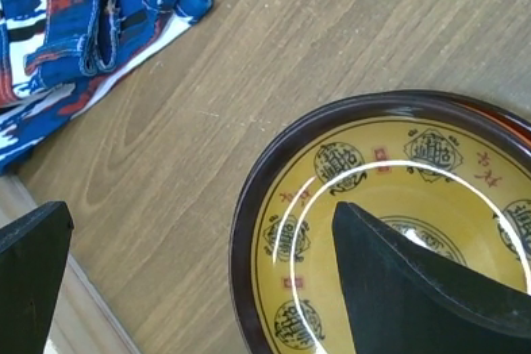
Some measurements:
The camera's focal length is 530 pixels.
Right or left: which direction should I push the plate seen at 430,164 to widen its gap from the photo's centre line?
right
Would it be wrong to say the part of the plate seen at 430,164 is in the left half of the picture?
yes
